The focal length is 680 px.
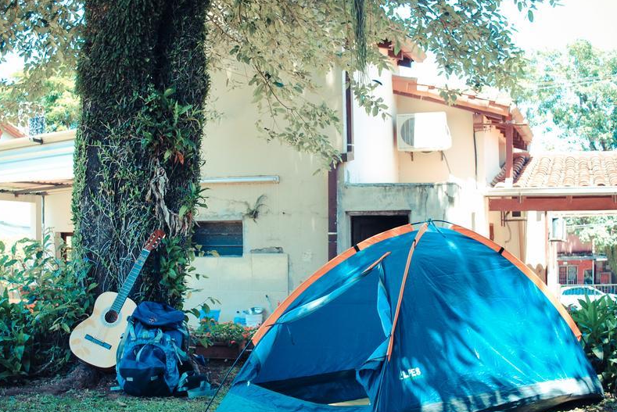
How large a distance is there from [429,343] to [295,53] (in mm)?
4864

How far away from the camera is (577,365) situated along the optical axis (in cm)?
609

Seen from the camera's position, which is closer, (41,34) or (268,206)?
(41,34)

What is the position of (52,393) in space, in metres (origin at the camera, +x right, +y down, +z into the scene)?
(-2.42, 1.78, 6.31)

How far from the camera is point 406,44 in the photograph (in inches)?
474

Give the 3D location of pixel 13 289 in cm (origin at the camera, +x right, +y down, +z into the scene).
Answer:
(-310, 88, 700)

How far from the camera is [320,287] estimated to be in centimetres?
599

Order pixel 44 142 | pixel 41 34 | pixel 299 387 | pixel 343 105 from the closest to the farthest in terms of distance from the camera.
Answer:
pixel 299 387
pixel 41 34
pixel 343 105
pixel 44 142

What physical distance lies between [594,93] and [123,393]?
1016 inches

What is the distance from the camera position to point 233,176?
10908mm

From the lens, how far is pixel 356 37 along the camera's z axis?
682cm

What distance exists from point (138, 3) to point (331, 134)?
436 cm

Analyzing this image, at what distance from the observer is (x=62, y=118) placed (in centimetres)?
2636

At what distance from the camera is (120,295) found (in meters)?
6.75

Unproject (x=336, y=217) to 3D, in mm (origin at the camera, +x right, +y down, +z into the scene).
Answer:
(424, 179, 10300)

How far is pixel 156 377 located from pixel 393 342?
8.24 ft

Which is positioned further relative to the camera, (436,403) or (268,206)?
(268,206)

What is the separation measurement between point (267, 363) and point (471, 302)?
1910 millimetres

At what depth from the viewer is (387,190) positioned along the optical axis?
34.0ft

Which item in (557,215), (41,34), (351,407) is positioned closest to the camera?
(351,407)

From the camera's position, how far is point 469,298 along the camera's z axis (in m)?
5.88

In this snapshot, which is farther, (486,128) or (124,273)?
(486,128)

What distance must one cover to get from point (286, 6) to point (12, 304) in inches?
187
